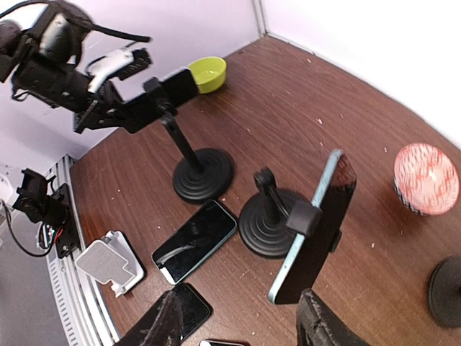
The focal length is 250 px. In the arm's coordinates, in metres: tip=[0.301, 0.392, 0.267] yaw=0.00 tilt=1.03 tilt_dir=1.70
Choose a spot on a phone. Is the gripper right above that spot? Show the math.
Phone: pixel (212, 225)
Going straight down, the gripper lands at: (278, 312)
Offset right in the picture ≈ -0.095 m
Offset up in the picture ≈ 0.141 m
Picture right, in the arm's axes = (cos(yaw), sin(yaw)) = (cos(0.00), sin(0.00)) = (1.000, 0.000)
Picture up, in the arm's axes = (-sin(yaw), cos(yaw)) = (0.000, 1.000)
Move = offset right × picture right + offset up × picture up = -0.095 × (1.000, 0.000) + 0.141 × (0.000, 1.000) = (-0.095, 0.141) m
Target = tip + move = (0.301, 0.392) + (-0.095, 0.141) = (0.206, 0.533) m
Distance to move = √((-0.095)² + 0.141²) = 0.170 m
Lined up (within 0.02 m)? 0.170 ≥ 0.02, so no
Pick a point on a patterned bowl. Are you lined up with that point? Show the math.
Patterned bowl: pixel (426, 180)
Going straight down, the gripper lands at: (278, 312)
Offset right in the picture ≈ 0.273 m
Offset up in the picture ≈ 0.157 m
Picture right, in the arm's axes = (cos(yaw), sin(yaw)) = (cos(0.00), sin(0.00)) = (1.000, 0.000)
Picture up, in the arm's axes = (-sin(yaw), cos(yaw)) = (0.000, 1.000)
Move = offset right × picture right + offset up × picture up = 0.273 × (1.000, 0.000) + 0.157 × (0.000, 1.000) = (0.273, 0.157) m
Target = tip + move = (0.301, 0.392) + (0.273, 0.157) = (0.574, 0.549) m
Distance to move = √(0.273² + 0.157²) = 0.315 m
Lined up (within 0.02 m)? 0.315 ≥ 0.02, so no
